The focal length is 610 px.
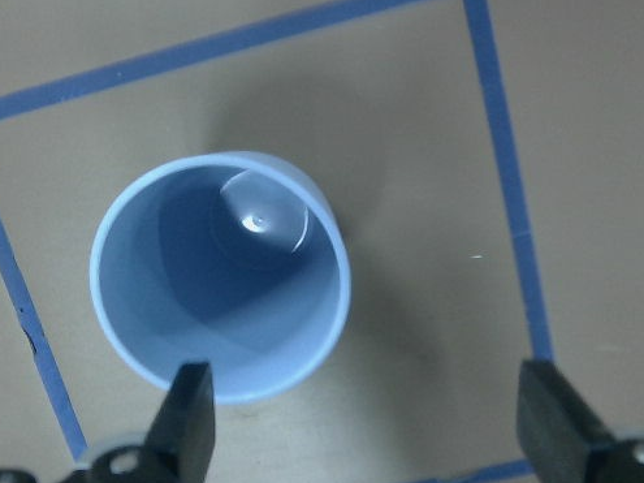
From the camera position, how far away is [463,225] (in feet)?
0.91

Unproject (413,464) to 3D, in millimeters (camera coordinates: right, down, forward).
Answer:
(46, 112, 308)

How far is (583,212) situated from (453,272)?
6.4 centimetres

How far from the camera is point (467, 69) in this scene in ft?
0.86

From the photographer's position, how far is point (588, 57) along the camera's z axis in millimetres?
259

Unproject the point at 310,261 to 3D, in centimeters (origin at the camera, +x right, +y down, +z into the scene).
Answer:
(-0.5, 0.9, 27.4)

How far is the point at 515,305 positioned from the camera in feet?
0.94

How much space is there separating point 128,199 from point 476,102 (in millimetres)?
158

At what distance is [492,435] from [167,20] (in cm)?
24.7

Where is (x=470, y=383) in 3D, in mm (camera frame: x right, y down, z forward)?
(72, 69, 297)

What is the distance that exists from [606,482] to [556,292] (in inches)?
7.77

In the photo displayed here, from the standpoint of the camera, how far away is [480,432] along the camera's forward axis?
0.30m

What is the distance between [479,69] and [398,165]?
0.05 metres

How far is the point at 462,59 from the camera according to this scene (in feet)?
0.85

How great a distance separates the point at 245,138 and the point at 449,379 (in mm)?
150

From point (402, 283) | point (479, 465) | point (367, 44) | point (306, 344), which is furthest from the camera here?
point (479, 465)

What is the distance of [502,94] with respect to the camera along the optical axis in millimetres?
263

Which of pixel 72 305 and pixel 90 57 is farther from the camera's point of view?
pixel 72 305

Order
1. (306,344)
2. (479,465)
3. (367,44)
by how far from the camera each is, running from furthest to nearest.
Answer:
1. (479,465)
2. (367,44)
3. (306,344)

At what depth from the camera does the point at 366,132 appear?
269 mm

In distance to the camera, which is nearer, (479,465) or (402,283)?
(402,283)

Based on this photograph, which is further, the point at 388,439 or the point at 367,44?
the point at 388,439

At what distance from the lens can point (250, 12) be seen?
25.8 centimetres
